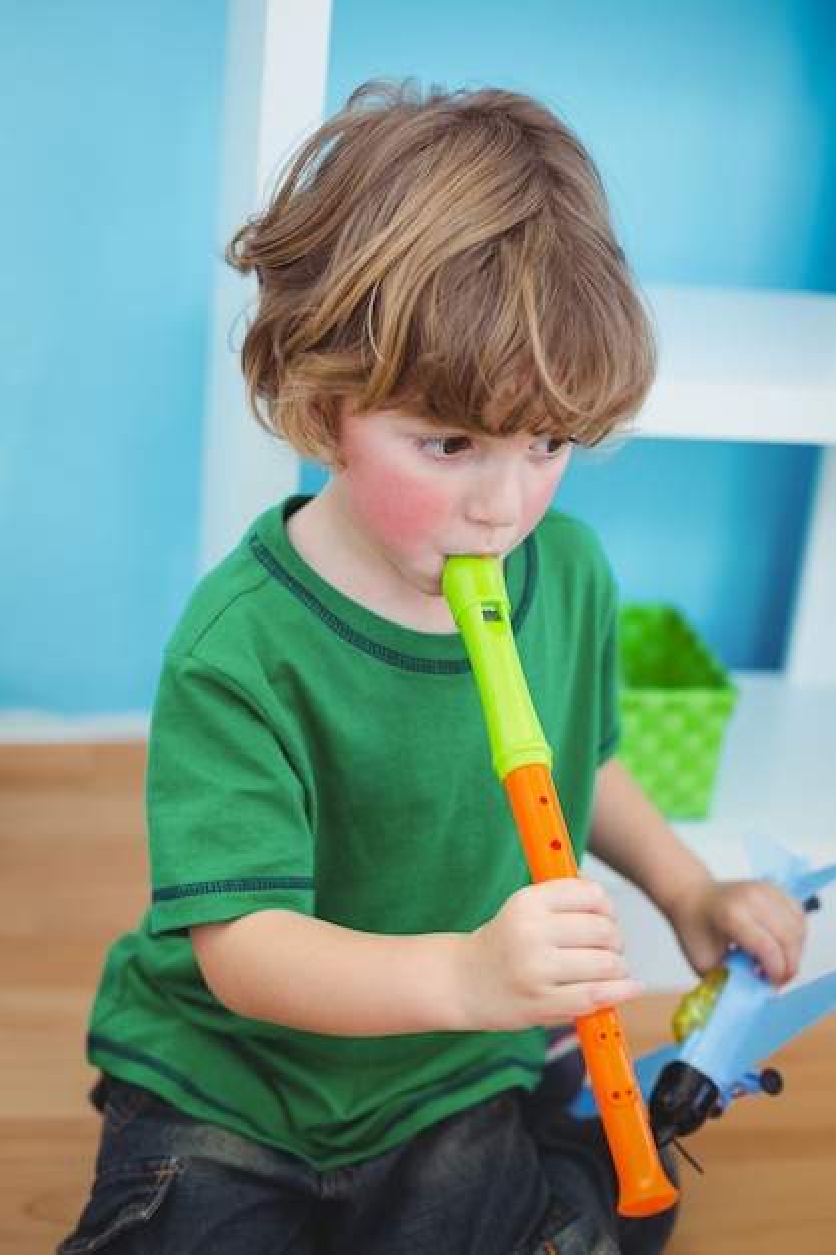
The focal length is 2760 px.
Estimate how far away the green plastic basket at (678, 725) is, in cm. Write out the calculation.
Endpoints: (670, 606), (670, 820)
Physical span ~ 14.2 cm
Apparent span = 820 - 606 = 214 px
Distance from the camera = focal length * physical span / apparent span = 2760 * 14.2 / 214 = 183.1 cm
